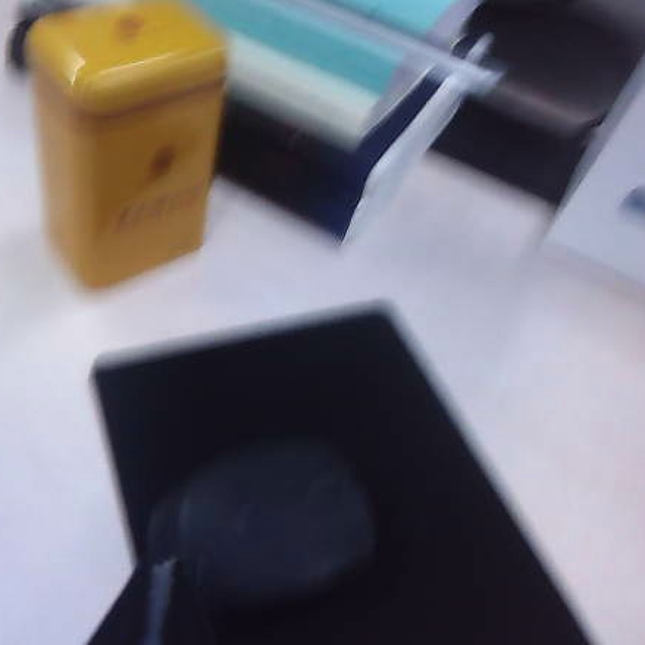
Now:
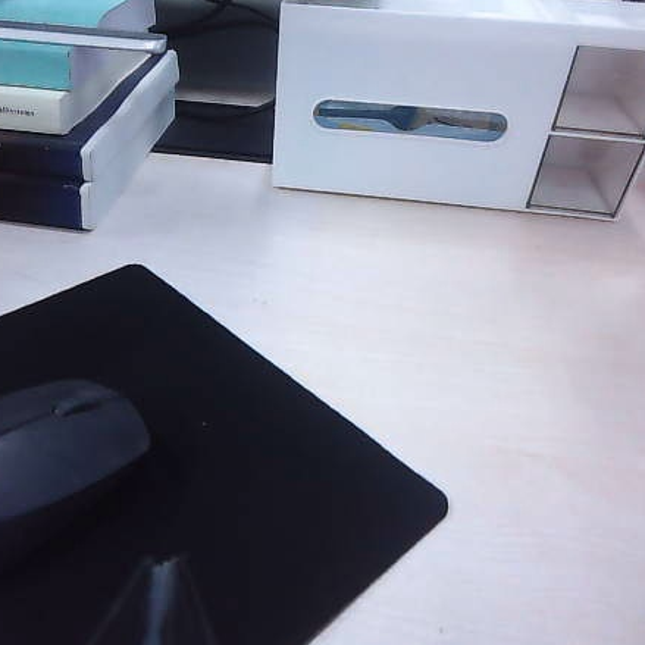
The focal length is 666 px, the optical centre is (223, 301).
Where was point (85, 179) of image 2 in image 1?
[363, 196]
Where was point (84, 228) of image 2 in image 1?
[346, 237]
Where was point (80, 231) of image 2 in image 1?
[341, 239]
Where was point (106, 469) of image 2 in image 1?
[334, 557]
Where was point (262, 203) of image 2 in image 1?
[529, 258]
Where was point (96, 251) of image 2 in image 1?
[350, 268]
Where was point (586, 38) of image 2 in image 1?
out of view
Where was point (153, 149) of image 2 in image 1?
[433, 146]
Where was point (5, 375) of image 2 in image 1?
[254, 397]
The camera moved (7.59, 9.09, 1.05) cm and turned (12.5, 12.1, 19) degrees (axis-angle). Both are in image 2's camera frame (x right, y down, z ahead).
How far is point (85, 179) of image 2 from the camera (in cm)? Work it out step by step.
Same point in image 1: (363, 196)
Lens distortion: small
Corrected for the turn = (363, 196) rotated by (-12.5, -12.1, -19) degrees = (205, 325)
Parallax in y = 325 - 179 = 146 px
Pixels from centre = 325 - 301 = 24 px
Depth = (focal length × move down - pixels from centre × move ahead) / parallax = (666 × 9.09 - 24 × 1.05) / 146 = (6053.94 - 25.2) / 146 = 6028.74 / 146 = 41.3 cm
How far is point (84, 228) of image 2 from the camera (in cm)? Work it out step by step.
Same point in image 1: (346, 237)
Lens distortion: small
Corrected for the turn = (346, 237) rotated by (-12.5, -12.1, -19) degrees = (203, 368)
Parallax in y = 368 - 228 = 140 px
Pixels from centre = 368 - 301 = 67 px
Depth = (focal length × move down - pixels from centre × move ahead) / parallax = (666 × 9.09 - 67 × 1.05) / 140 = (6053.94 - 70.35) / 140 = 5983.59 / 140 = 42.7 cm
